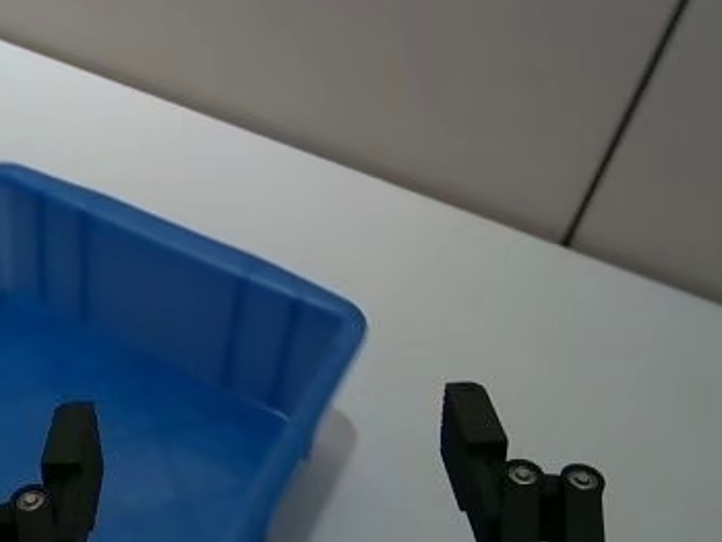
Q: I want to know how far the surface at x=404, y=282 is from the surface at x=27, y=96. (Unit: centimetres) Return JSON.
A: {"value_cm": 27.1}
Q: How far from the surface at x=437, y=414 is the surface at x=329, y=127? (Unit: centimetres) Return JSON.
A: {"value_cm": 21.4}
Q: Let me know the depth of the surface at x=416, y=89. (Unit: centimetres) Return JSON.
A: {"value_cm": 49.1}
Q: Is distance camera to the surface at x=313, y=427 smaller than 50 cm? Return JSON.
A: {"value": true}
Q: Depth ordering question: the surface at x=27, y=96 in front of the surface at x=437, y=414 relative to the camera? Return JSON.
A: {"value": false}
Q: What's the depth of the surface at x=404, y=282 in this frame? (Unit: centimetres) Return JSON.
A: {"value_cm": 45.3}
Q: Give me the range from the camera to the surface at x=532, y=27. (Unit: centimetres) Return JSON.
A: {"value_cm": 44.9}
